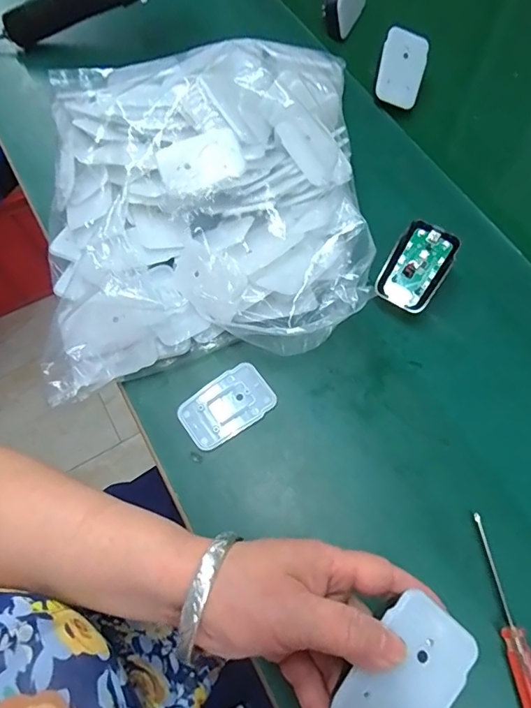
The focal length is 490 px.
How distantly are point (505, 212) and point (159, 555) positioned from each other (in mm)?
1189

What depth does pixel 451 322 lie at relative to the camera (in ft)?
1.30

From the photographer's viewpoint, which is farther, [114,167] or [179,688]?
[114,167]

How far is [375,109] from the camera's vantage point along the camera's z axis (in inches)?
19.72

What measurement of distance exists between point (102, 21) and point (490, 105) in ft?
2.71

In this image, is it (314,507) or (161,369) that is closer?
(314,507)

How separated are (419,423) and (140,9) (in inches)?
20.49

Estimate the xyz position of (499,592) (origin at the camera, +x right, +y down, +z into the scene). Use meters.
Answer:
(0.153, 0.156, 0.320)

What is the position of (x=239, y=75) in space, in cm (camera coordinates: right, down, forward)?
(-2.2, -23.3, 40.9)

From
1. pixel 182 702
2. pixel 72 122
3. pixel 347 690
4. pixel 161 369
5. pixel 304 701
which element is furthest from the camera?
pixel 72 122

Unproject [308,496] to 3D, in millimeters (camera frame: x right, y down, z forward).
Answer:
(31, 102, 350)

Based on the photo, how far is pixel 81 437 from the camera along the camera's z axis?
3.688 feet

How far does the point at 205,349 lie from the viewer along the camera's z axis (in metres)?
0.39

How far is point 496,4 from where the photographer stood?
0.87 m

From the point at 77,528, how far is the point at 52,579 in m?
0.04

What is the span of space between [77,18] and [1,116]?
0.14 metres

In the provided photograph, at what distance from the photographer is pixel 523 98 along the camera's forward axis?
1007 millimetres

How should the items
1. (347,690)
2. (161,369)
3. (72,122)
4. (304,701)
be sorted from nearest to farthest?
(347,690)
(304,701)
(161,369)
(72,122)

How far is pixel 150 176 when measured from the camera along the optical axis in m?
0.40

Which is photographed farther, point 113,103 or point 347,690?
point 113,103

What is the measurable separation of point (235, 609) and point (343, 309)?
21.0 cm

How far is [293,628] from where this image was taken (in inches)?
8.56

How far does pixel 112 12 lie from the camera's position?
1.672 ft
